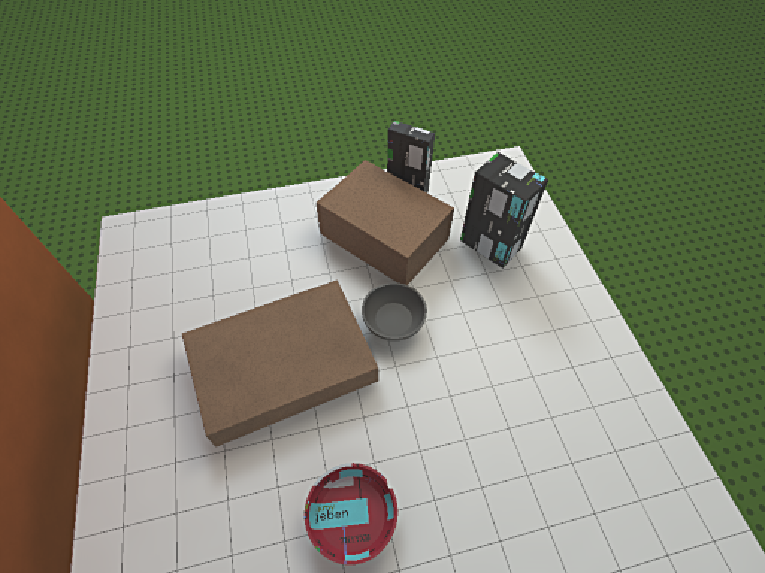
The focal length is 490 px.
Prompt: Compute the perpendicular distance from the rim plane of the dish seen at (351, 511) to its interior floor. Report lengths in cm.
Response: ~2cm.

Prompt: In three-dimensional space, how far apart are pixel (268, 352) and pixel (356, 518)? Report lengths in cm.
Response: ~21cm.

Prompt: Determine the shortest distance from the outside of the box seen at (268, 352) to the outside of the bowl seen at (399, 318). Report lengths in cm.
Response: ~1cm.

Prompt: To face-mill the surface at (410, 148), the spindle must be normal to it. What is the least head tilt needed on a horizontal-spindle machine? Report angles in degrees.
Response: ~0°.

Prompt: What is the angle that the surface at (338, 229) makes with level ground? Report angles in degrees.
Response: ~90°.

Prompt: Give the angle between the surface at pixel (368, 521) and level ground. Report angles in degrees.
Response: ~0°.

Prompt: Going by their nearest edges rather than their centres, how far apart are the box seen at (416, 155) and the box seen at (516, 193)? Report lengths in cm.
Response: ~8cm.

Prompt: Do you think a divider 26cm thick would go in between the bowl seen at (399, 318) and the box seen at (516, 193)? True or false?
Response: False.

